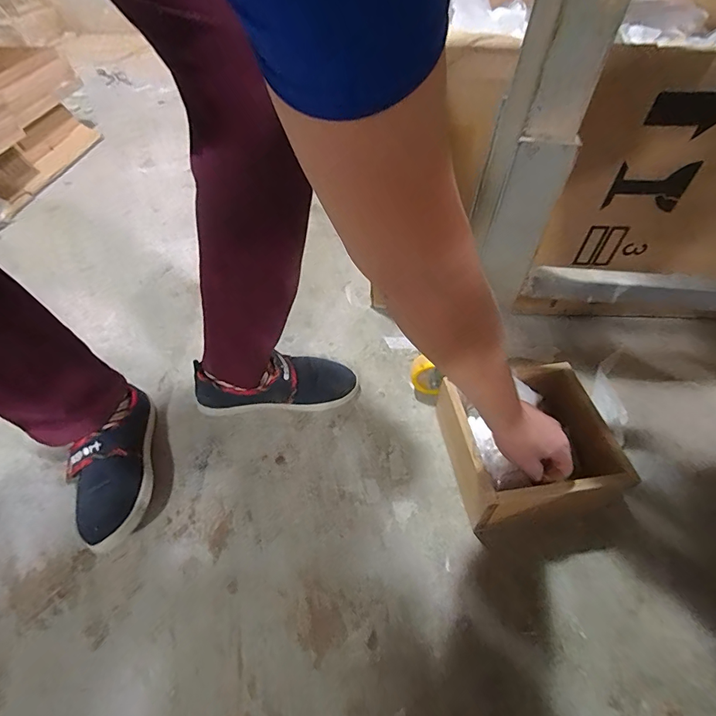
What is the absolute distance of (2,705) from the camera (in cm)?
41.7

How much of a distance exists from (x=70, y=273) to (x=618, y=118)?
1033mm

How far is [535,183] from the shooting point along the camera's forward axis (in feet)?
1.225

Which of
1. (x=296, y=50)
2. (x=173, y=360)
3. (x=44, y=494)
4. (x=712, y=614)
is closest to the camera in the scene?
(x=296, y=50)

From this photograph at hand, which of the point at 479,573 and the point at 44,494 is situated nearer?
the point at 479,573

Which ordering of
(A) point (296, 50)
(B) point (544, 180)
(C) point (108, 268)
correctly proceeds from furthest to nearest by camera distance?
1. (C) point (108, 268)
2. (B) point (544, 180)
3. (A) point (296, 50)

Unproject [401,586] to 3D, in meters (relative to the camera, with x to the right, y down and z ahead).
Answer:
(0.050, 0.268, 0.487)

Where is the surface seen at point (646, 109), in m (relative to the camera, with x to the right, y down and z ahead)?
(0.345, -0.297, 0.497)

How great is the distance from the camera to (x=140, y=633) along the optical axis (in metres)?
0.458

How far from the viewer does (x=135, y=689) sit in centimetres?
42.4

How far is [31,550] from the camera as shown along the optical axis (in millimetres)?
517

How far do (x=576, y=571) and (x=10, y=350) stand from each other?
68.5cm

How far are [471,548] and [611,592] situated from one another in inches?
6.31

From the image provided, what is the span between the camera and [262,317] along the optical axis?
52.1 centimetres

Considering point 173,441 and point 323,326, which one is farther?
point 323,326

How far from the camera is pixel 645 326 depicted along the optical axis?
783 millimetres

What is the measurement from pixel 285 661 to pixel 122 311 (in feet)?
2.218

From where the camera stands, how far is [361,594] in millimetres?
480

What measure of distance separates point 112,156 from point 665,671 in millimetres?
1662

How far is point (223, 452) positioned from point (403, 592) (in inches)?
12.06

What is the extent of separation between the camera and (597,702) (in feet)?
1.364

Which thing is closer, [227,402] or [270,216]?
[270,216]

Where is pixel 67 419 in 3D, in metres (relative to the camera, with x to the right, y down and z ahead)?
(-0.352, 0.075, 0.503)
